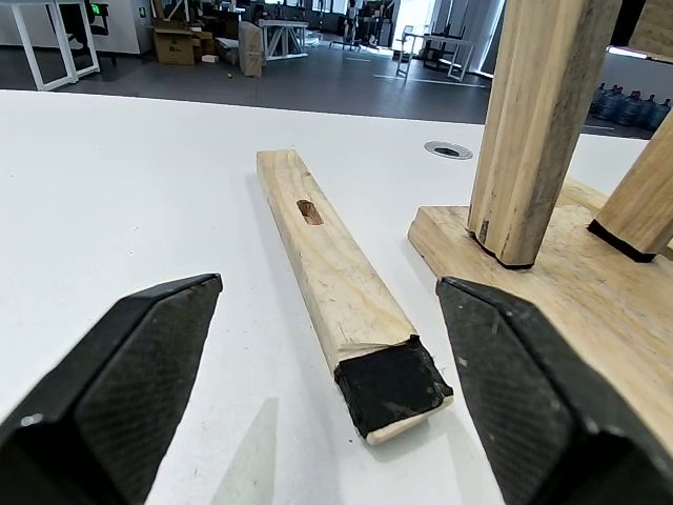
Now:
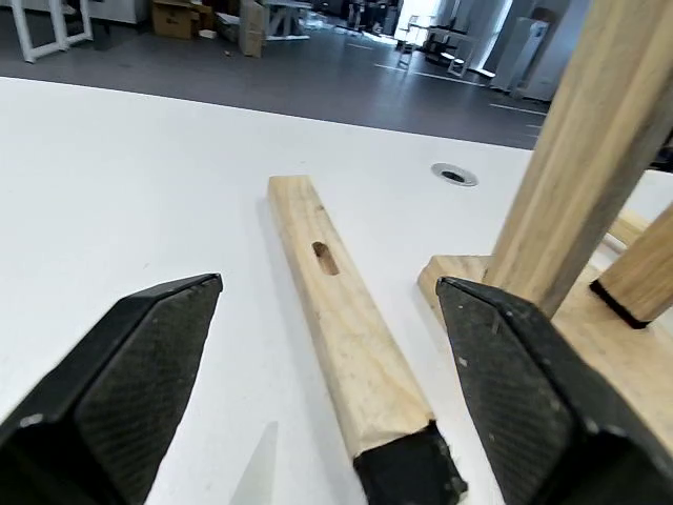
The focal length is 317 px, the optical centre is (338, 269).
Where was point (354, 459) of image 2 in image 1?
[335, 372]
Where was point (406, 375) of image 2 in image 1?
[389, 300]
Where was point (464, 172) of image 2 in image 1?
[458, 147]
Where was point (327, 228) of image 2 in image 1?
[313, 190]
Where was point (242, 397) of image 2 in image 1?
[225, 332]
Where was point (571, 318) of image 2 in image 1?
[565, 253]
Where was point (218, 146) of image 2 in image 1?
[210, 133]
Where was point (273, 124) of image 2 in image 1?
[266, 114]
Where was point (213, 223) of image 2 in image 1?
[203, 193]
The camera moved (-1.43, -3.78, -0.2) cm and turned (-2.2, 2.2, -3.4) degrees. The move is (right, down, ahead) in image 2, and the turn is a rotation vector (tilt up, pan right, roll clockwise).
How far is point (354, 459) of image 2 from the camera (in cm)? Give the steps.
Same point in image 1: (335, 372)
Lens distortion: small
With the camera's turn undone = (335, 372) rotated by (2.2, -2.2, 3.4) degrees = (317, 358)
Disparity in y = 358 − 459 = -101 px
Pixels from centre = 358 − 269 = 89 px
Depth = (focal length × move down − pixels from centre × move ahead) / disparity = (317 × (-3.78) − 89 × (-0.2)) / (-101) = (-1198.26 − (-17.8)) / (-101) = -1180.46 / (-101) = 11.7 cm
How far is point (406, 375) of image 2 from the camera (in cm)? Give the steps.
Same point in image 1: (389, 300)
Lens distortion: small
With the camera's turn undone = (389, 300) rotated by (2.2, -2.2, 3.4) degrees = (375, 290)
Disparity in y = 290 − 375 = -85 px
Pixels from centre = 290 − 269 = 21 px
Depth = (focal length × move down − pixels from centre × move ahead) / disparity = (317 × (-3.78) − 21 × (-0.2)) / (-85) = (-1198.26 − (-4.2)) / (-85) = -1194.06 / (-85) = 14.0 cm
